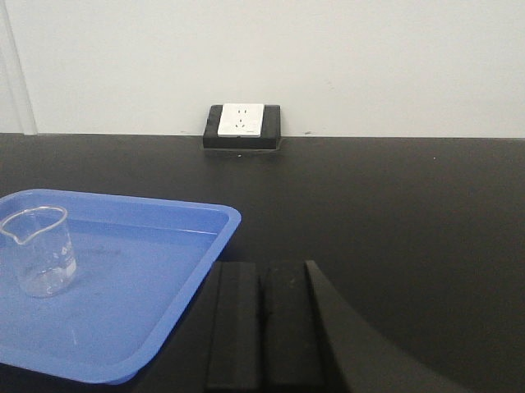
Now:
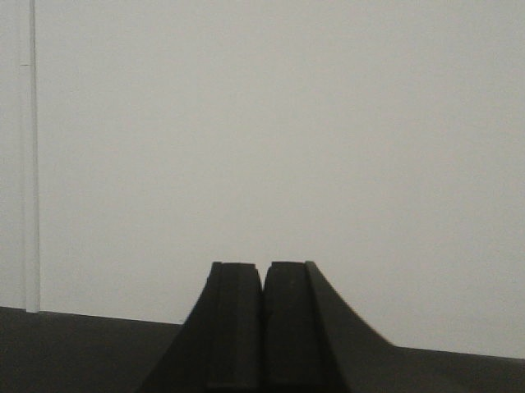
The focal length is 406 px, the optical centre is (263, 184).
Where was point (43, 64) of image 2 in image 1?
out of view
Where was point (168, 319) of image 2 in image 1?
[170, 131]
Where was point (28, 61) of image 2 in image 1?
out of view
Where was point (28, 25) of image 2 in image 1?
out of view
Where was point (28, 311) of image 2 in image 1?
[26, 134]
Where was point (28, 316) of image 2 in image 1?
[27, 136]
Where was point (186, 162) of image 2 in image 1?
out of view
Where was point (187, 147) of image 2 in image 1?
out of view
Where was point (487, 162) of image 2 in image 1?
out of view
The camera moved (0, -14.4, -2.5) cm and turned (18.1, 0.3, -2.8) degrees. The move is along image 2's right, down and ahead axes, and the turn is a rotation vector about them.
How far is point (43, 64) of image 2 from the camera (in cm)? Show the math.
Match in image 1: out of view, so can't triangulate
Estimated depth ≈ 91.6 cm
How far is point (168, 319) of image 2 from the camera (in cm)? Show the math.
Match in image 1: (170, 131)
Lens distortion: small
With the camera's turn undone = (170, 131) rotated by (-18.1, -0.3, 2.8) degrees = (167, 256)
Disparity in y = 256 − 319 = -63 px
Pixels from centre = 256 − 184 = 72 px
Depth = (focal length × move down − pixels from centre × move ahead) / disparity = (406 × (-14.4) − 72 × (-2.5)) / (-63) = (-5846.4 − (-180)) / (-63) = -5666.4 / (-63) = 89.9 cm
